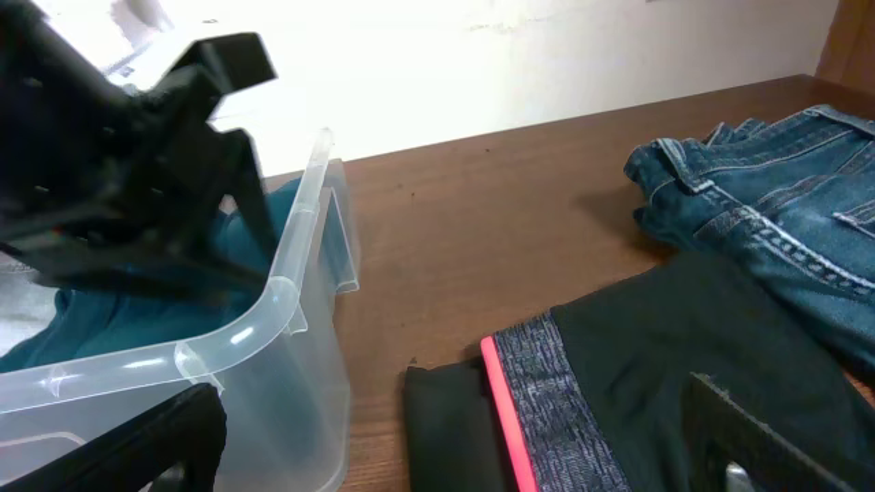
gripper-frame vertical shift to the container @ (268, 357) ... down: 1.6 in
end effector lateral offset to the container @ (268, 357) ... left: 2.5 in
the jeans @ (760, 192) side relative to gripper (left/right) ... right
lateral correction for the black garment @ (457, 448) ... right
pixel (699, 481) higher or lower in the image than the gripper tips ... lower
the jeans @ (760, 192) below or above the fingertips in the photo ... above
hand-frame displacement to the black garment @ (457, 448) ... right: 0.5 in; down: 4.9 in; forward: 3.8 in
